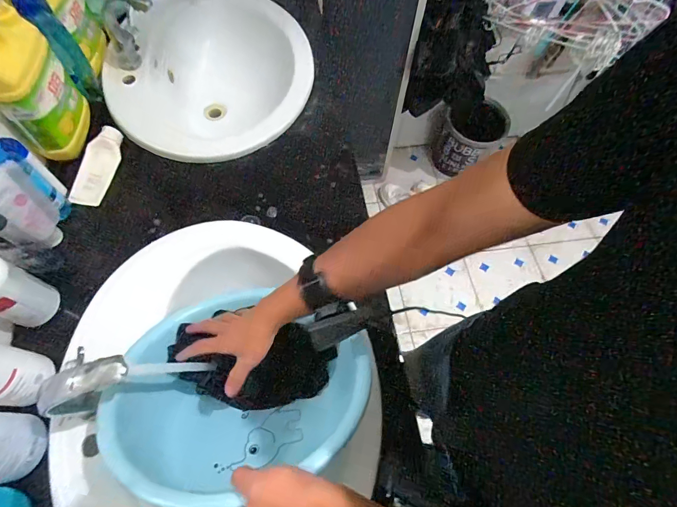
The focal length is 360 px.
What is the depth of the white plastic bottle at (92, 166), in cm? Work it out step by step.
Edges: (112, 126), (83, 206)
Physical size ≈ 15.6 cm
Size in pixels = √((112 - 83)² + (206 - 126)²) = 85 px
Depth = focal length × physical size / size in pixels = 360 × 15.6 / 85 = 66.1 cm
